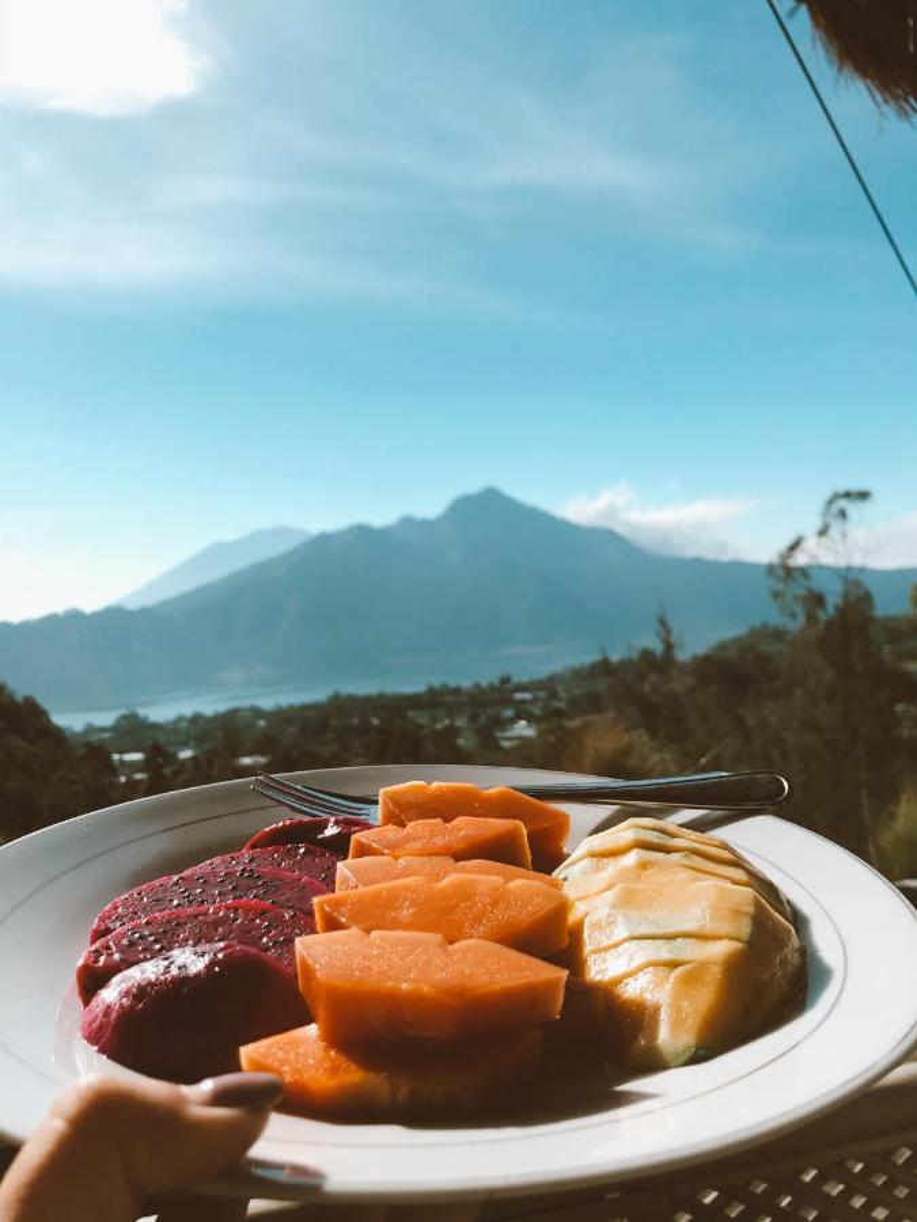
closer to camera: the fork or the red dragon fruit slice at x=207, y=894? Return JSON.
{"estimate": "red dragon fruit slice"}
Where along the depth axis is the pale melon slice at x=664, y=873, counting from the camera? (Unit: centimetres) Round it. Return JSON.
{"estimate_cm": 43}
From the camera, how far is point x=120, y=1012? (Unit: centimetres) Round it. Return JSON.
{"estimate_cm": 39}
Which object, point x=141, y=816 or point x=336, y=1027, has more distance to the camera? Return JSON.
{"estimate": "point x=141, y=816"}
